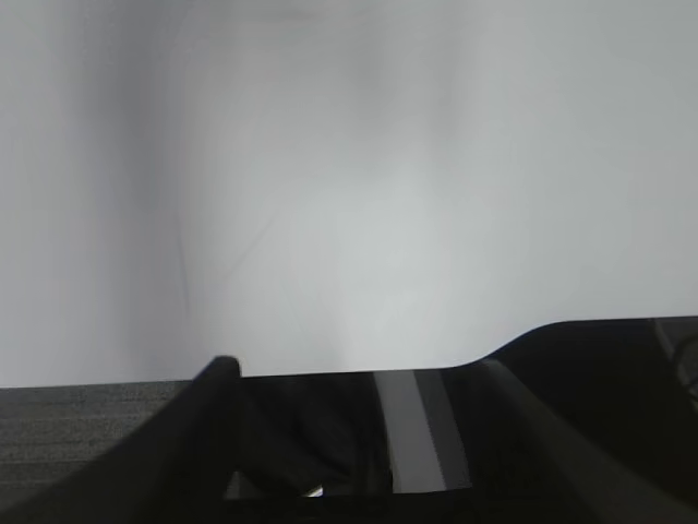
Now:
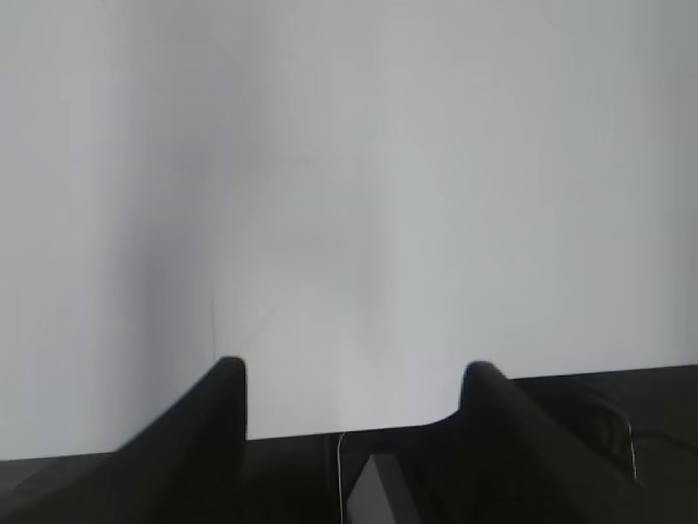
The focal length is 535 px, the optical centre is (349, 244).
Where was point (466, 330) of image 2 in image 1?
[517, 273]
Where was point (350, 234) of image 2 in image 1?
[369, 140]
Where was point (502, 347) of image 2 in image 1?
[562, 295]
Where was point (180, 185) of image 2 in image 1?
[119, 59]
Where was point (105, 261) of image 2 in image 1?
[31, 169]
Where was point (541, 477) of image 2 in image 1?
on the gripper
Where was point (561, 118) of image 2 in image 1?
out of view
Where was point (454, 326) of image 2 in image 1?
[502, 268]
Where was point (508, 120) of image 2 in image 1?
out of view
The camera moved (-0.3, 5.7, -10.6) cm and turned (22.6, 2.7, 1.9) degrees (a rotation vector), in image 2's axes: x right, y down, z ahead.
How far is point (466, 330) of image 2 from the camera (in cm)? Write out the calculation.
In image 1: (517, 273)
Lens distortion: small
Without the rotation = (517, 273) rotated by (-22.6, -2.7, -1.9) degrees = (510, 493)
Disparity in y = 493 - 330 = 163 px
Pixels from centre = 493 - 244 = 249 px
Depth = (focal length * move down - pixels from centre * move ahead) / disparity = (535 * 5.7 - 249 * (-10.6)) / 163 = (3049.5 - (-2639.4)) / 163 = 5688.9 / 163 = 34.9 cm
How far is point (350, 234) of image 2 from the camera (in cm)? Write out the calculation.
In image 1: (369, 140)
Lens distortion: small
Without the rotation = (369, 140) rotated by (-22.6, -2.7, -1.9) degrees = (344, 354)
Disparity in y = 354 - 234 = 120 px
Pixels from centre = 354 - 244 = 110 px
Depth = (focal length * move down - pixels from centre * move ahead) / disparity = (535 * 5.7 - 110 * (-10.6)) / 120 = (3049.5 - (-1166)) / 120 = 4215.5 / 120 = 35.1 cm
